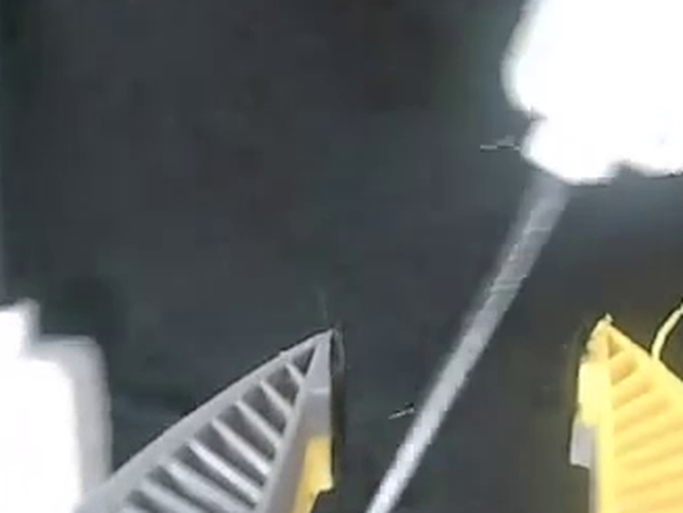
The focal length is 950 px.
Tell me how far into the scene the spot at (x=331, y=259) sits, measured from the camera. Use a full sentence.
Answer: Relative to the camera, the spot at (x=331, y=259) sits at a depth of 0.169 meters.
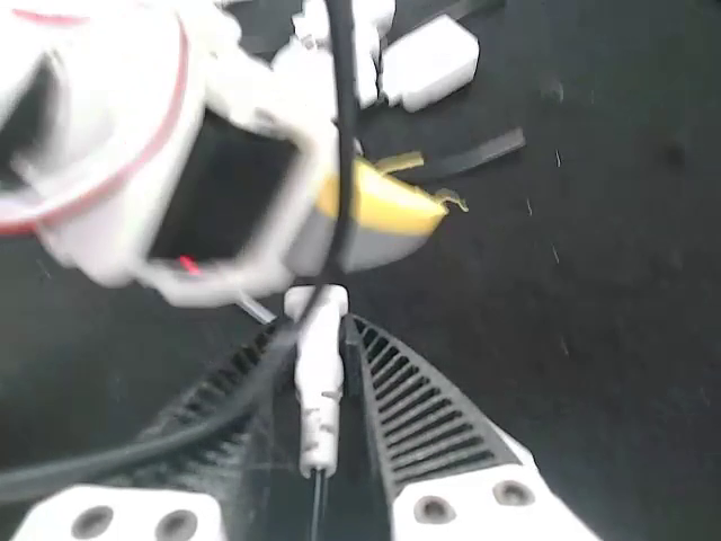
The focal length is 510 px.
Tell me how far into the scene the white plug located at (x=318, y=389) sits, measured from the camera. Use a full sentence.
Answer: Relative to the camera, the white plug located at (x=318, y=389) sits at a depth of 0.117 meters.
